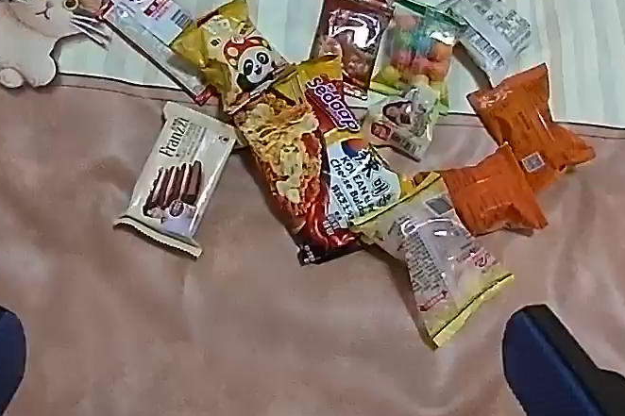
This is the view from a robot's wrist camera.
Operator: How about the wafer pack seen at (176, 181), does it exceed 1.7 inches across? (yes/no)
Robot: yes
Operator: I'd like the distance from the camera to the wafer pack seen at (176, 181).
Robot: The depth is 18.5 inches.
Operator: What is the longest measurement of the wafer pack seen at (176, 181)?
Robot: Looks like 4.6 inches.
